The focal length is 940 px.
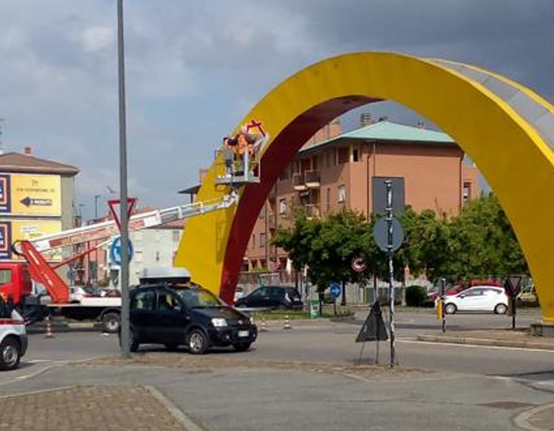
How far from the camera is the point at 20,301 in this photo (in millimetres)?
33472

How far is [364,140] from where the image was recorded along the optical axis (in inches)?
3075

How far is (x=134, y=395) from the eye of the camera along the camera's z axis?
1274 centimetres

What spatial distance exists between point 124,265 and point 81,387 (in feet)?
19.7

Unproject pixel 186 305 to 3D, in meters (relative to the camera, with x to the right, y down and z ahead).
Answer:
(-2.17, 2.15, 22.42)

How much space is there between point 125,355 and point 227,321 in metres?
3.10

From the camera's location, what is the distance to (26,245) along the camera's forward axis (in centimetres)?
3343

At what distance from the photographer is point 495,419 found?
1040cm

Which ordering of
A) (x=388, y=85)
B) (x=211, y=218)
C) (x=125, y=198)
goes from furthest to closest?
(x=211, y=218) > (x=388, y=85) > (x=125, y=198)

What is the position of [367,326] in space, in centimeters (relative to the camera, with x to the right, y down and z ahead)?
(156, 191, 1623)

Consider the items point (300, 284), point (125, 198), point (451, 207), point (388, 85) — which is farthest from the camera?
point (451, 207)

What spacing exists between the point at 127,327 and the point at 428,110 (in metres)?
10.7

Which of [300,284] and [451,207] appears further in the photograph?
[451,207]

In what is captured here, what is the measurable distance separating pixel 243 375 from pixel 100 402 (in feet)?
14.2

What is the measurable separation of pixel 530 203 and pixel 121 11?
1029cm

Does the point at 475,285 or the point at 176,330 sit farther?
the point at 475,285

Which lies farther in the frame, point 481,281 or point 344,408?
point 481,281

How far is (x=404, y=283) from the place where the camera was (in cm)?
6191

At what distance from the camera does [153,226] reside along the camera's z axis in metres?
34.4

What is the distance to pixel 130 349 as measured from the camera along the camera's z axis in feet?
74.2

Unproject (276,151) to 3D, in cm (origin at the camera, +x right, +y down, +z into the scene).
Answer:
(-3, -233, 3426)

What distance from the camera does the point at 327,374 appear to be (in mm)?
15828

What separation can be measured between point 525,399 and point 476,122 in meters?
12.3
